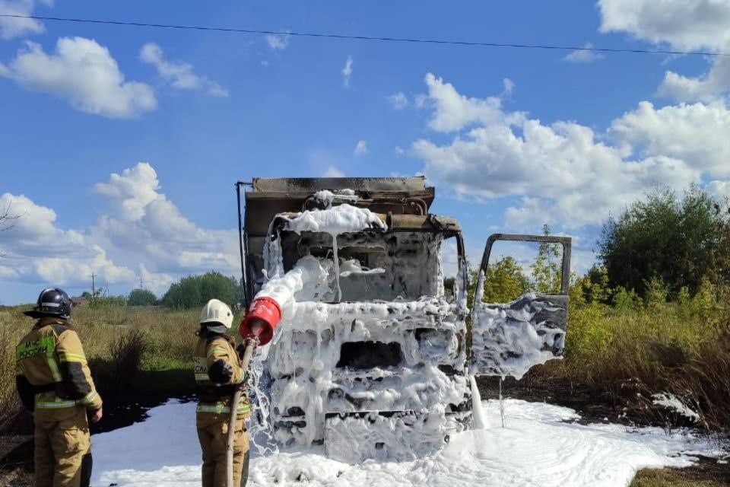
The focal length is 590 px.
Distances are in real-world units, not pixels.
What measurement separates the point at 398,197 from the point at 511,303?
74.8 inches

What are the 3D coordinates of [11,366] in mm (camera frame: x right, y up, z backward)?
(-4157, -1442, -6922)

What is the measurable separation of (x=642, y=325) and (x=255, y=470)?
23.4 ft

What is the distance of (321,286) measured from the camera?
5562mm

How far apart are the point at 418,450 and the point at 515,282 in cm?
511

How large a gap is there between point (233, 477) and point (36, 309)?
2039 millimetres

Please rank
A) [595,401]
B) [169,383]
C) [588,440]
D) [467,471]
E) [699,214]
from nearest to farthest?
[467,471] → [588,440] → [595,401] → [169,383] → [699,214]

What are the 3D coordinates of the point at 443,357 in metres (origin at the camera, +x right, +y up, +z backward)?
(0.67, -0.96, -4.98)

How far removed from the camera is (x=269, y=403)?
489cm

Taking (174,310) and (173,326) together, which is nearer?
(173,326)

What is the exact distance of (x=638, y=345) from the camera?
7.92 meters

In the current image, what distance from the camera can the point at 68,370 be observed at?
167 inches

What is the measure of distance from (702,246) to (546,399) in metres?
19.5

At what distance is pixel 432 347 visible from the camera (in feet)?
16.5

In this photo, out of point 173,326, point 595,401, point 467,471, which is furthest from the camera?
point 173,326

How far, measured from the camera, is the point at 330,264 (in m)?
5.75

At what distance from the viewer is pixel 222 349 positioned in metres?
4.02

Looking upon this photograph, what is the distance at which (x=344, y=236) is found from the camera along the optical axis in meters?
5.49

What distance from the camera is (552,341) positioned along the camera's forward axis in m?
5.19

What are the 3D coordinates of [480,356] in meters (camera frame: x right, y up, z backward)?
(1.02, -1.00, -5.21)

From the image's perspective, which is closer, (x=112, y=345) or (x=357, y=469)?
(x=357, y=469)

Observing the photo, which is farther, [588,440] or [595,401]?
[595,401]

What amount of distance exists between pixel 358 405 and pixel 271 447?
0.82 m
